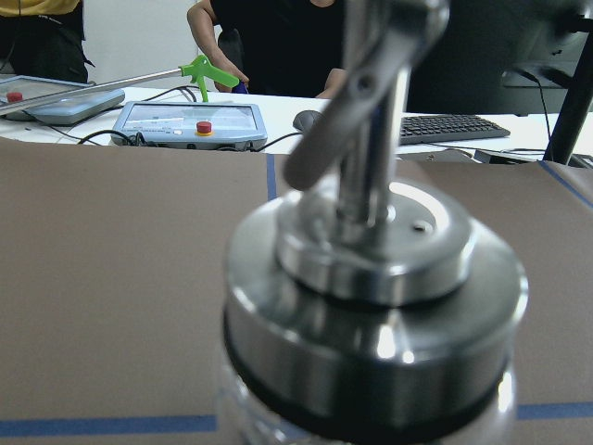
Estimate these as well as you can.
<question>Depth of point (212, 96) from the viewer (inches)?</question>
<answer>It's about 45.4 in away.</answer>
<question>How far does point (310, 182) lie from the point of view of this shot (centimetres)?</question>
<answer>The camera is 13.9 cm from point (310, 182).</answer>
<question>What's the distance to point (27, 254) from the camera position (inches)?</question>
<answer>Depth: 14.0 in.</answer>
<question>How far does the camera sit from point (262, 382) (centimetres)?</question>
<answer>I'd say 14.6 cm.</answer>
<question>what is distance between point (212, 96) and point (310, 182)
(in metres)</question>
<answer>My estimate is 1.089 m.</answer>
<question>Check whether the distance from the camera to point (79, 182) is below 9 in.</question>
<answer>No</answer>
